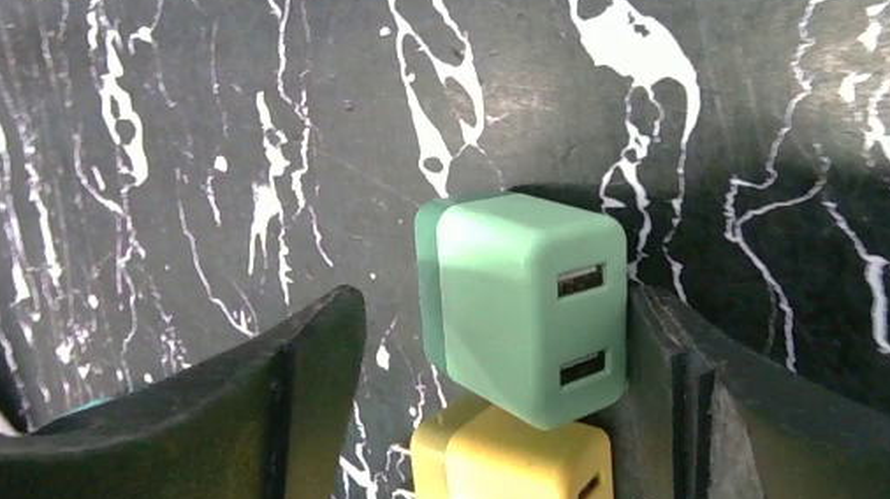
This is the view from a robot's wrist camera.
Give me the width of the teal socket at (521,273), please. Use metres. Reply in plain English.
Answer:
About 0.046 metres, judging by the image.
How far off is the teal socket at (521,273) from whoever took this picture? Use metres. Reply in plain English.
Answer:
Roughly 0.128 metres from the viewpoint.
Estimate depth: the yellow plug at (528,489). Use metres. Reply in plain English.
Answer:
Approximately 0.153 metres.
